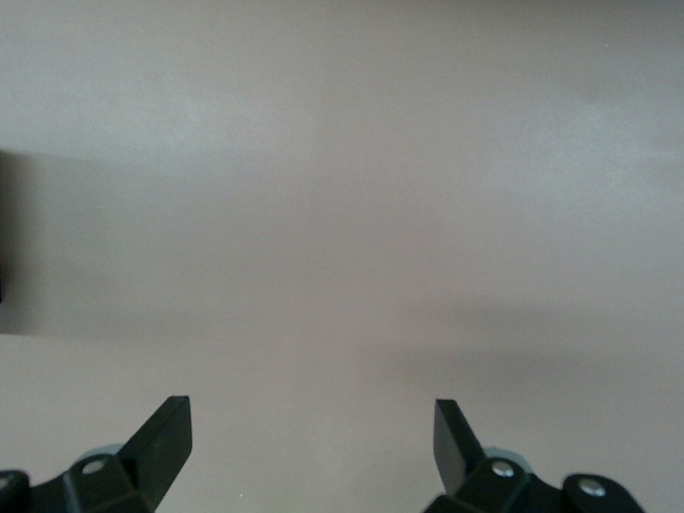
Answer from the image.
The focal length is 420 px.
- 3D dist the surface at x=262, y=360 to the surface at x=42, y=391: 32.8 cm
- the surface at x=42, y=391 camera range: 60.0 cm
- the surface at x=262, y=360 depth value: 59.4 cm
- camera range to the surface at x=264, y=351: 59.2 cm
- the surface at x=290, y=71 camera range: 53.5 cm
